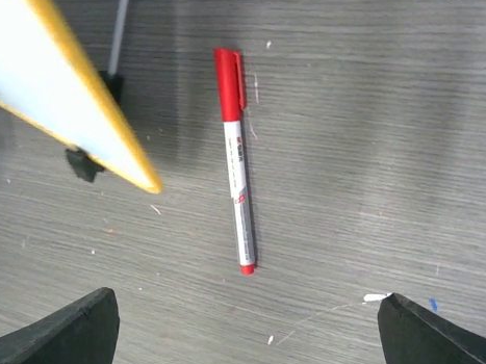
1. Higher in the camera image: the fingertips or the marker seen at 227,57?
The marker seen at 227,57
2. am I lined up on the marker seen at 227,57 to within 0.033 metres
Yes
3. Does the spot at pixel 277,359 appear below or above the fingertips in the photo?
Below
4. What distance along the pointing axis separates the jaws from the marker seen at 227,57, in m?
Around 0.166 metres
